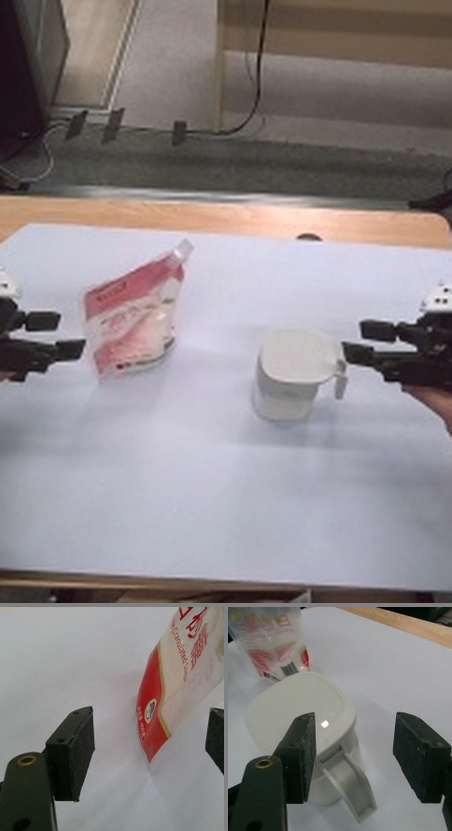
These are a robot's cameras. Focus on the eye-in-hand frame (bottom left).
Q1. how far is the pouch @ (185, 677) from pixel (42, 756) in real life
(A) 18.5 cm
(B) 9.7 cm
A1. (B) 9.7 cm

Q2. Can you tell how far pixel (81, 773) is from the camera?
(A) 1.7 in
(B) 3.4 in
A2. (B) 3.4 in

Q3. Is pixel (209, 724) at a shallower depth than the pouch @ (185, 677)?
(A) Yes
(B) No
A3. (A) Yes

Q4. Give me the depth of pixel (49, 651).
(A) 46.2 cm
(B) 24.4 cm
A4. (B) 24.4 cm

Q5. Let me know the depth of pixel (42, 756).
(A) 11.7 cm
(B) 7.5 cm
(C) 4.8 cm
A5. (B) 7.5 cm

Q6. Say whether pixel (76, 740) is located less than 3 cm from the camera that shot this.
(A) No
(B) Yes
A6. (A) No

